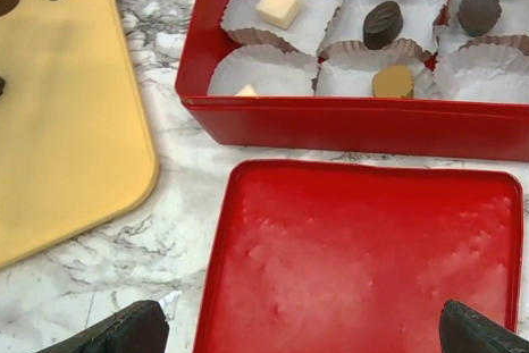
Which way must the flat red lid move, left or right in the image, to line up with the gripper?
left
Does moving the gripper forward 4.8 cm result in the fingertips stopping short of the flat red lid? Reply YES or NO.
YES
